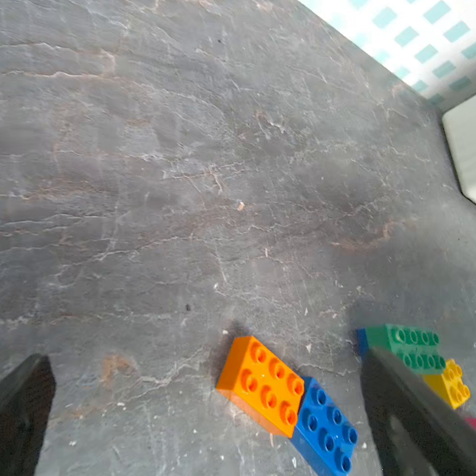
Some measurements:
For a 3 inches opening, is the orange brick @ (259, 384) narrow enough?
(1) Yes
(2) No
(1)

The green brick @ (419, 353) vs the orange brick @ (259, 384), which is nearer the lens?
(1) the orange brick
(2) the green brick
(1)

